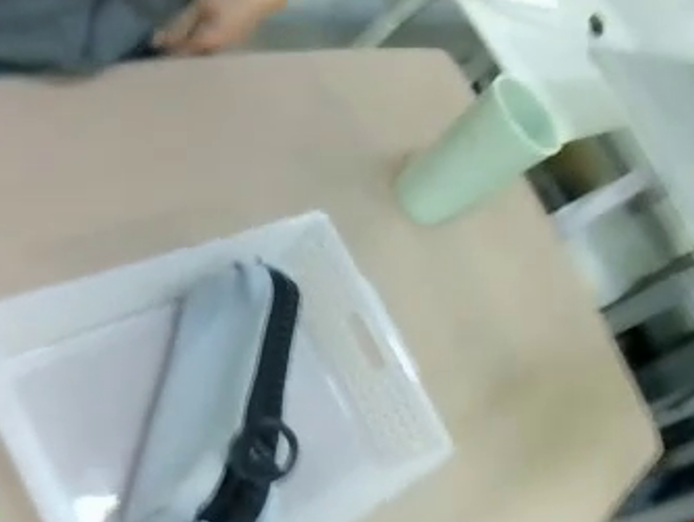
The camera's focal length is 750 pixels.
Pixel 142,485 has a depth from the camera of 0.448 m.
Looking at pixel 688,148 and the basket at 17,337, the camera sits closer to the basket at 17,337.
Measured point to point, the basket at 17,337 and pixel 15,427 are 0.070 m apart.
Between pixel 659,44 and pixel 171,204, the greater distance from the camera belongs to pixel 659,44.
